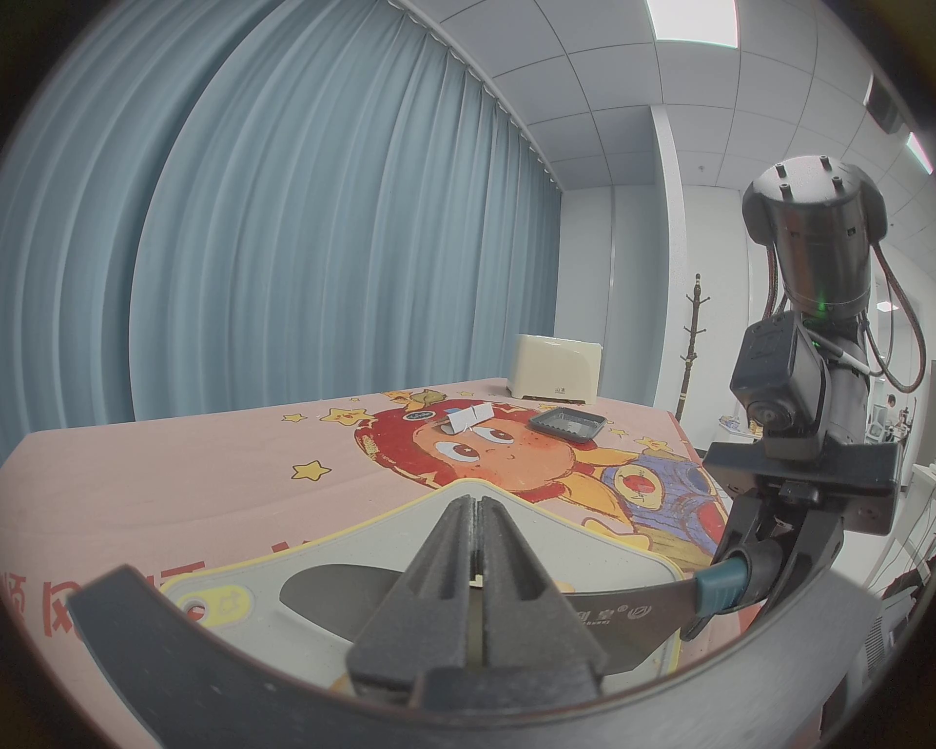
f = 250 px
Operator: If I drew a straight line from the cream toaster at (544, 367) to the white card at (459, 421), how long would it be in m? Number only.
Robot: 0.322
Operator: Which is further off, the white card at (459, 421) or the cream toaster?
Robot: cream toaster
